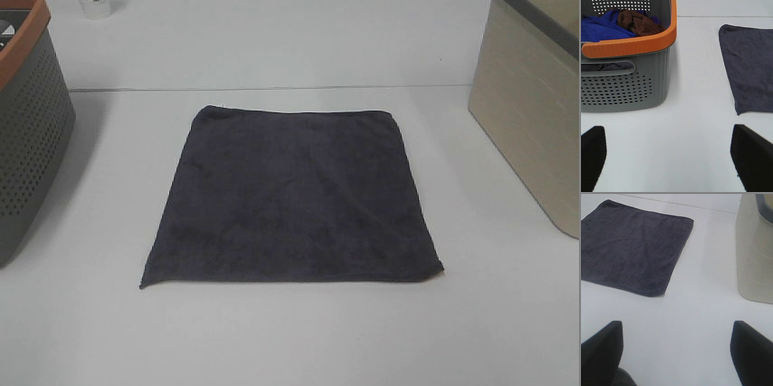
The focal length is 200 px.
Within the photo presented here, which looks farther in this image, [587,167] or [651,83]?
[651,83]

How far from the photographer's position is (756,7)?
29.78 inches

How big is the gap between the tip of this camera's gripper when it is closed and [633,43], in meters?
0.195

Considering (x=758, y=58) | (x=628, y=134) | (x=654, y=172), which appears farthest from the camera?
(x=758, y=58)

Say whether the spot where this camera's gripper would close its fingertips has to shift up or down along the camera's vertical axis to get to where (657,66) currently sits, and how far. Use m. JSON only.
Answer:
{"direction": "up", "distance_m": 0.077}

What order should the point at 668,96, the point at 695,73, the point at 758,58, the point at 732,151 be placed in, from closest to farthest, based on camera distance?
the point at 732,151, the point at 668,96, the point at 695,73, the point at 758,58

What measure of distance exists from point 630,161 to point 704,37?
43.3 centimetres

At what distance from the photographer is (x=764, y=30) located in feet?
2.137

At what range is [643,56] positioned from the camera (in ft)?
1.008

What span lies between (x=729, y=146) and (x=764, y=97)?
0.161 meters

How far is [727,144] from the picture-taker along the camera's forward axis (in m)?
0.396

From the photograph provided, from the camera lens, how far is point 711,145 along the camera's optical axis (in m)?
0.393

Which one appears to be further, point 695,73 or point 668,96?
point 695,73

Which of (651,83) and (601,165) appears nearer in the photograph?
(601,165)

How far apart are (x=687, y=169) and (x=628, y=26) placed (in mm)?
393

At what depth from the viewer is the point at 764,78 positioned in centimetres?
51.2

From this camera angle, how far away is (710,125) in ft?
1.382

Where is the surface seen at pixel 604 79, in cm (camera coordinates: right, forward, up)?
(-12.5, 33.5, 2.8)

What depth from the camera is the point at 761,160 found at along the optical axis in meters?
0.091

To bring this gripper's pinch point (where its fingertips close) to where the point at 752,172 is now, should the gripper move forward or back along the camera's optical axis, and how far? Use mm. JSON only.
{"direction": "back", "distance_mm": 22}

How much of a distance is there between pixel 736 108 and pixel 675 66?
190 mm

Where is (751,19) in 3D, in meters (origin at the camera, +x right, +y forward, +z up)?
(0.260, 0.699, 0.268)

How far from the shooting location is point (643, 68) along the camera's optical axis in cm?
33.1

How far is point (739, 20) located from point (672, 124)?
1.579ft

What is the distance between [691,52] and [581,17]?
34.0 centimetres

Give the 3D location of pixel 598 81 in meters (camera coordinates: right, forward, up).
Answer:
(-0.136, 0.337, 0.026)

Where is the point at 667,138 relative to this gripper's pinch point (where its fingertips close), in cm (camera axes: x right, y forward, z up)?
(-1.4, 27.6, -5.8)
